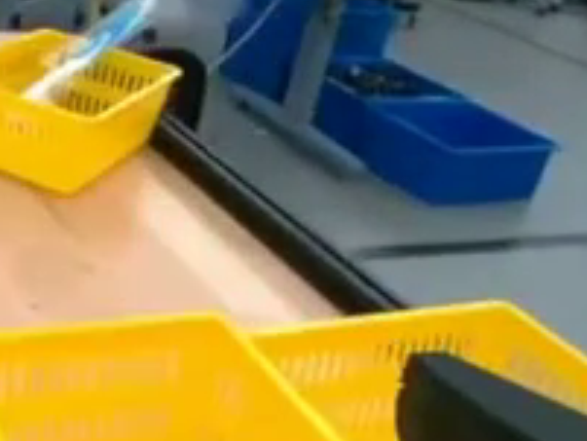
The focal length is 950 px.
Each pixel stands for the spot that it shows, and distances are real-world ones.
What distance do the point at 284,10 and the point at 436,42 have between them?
1953 mm

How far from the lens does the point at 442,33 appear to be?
212.90 inches

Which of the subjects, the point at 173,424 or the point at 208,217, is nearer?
the point at 173,424

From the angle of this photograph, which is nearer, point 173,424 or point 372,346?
point 173,424

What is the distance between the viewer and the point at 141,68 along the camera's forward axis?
2.176ft

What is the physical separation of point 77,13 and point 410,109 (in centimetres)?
144.6

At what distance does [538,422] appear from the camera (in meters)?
0.090

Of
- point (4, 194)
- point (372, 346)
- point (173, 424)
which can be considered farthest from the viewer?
point (4, 194)

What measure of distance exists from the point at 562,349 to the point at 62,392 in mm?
218

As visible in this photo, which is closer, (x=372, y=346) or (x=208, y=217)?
(x=372, y=346)

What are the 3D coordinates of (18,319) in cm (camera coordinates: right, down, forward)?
(-13.0, 4.7, 43.3)

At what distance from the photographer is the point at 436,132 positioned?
3454 millimetres

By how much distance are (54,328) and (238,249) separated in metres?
0.243

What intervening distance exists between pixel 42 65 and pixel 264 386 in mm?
373

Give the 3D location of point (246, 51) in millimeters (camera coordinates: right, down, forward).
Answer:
(-190, -634, 3593)

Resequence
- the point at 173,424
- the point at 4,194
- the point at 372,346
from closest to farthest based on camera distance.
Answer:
the point at 173,424 → the point at 372,346 → the point at 4,194

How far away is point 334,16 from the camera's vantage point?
3.181 metres

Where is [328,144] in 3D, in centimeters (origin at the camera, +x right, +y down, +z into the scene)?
(9.7, -25.5, 328.2)

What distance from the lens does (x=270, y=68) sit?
3542 millimetres

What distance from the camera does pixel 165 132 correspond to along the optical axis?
2.186ft

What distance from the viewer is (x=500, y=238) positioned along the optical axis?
10.061ft

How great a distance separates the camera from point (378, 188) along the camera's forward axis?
3.193 metres

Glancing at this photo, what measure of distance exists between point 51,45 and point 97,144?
138 mm
